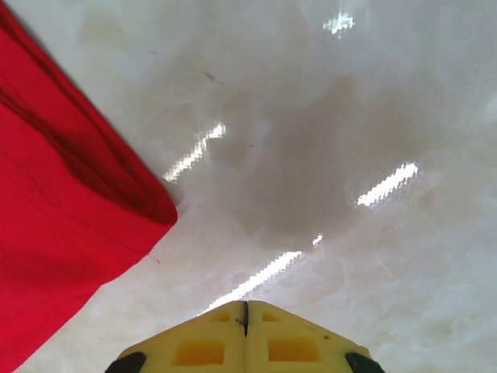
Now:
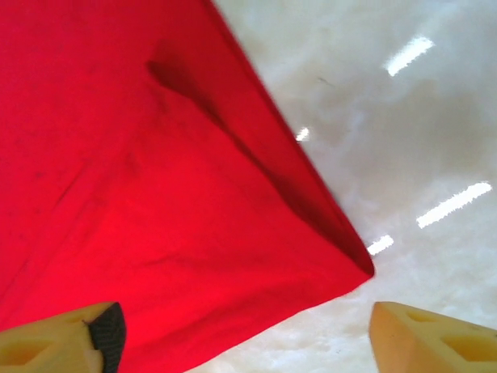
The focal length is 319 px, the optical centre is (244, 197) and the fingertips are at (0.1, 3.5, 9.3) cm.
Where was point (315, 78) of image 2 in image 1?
[201, 73]
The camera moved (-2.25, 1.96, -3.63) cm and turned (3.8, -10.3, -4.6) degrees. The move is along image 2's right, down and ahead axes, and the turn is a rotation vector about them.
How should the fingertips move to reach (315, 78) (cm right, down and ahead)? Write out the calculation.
Same point in image 1: (201, 73)
Lens distortion: small
Without the rotation = (201, 73) rotated by (-3.8, 10.3, 4.6) degrees = (268, 97)
Parallax in x = 268 - 315 = -47 px
Pixels from centre = 268 - 244 = 24 px
Depth = (focal length * move right - pixels from centre * move ahead) / parallax = (319 * (-2.25) - 24 * (-3.63)) / (-47) = (-717.75 - (-87.12)) / (-47) = -630.63 / (-47) = 13.4 cm
Right of the camera = (x - centre x) * depth / focal length = (315 - 244) * 13.4 / 319 = 3.0 cm
Down from the camera = (y - centre y) * depth / focal length = (78 - 197) * 13.4 / 319 = -5.0 cm
Offset = (right, down, depth) - fingertips = (3.0, -5.0, 13.4) - (0.1, 3.5, 9.3) = (2.9, -8.5, 4.1) cm
Would the fingertips close on that exact spot? no
